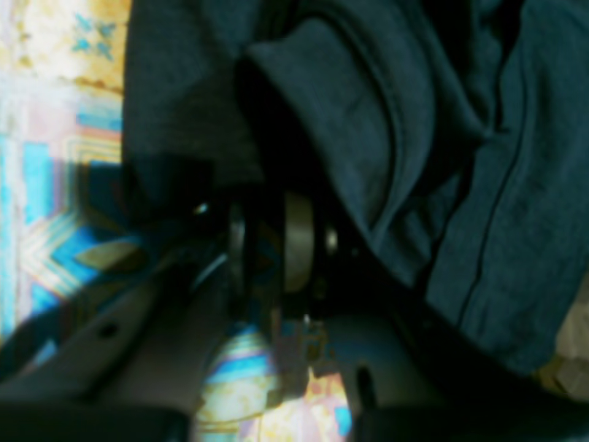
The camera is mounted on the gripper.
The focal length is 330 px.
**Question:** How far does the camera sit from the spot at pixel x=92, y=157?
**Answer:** 0.108 meters.

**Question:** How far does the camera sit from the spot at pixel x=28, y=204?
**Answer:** 0.101 meters.

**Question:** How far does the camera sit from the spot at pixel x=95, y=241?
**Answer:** 0.110 meters.

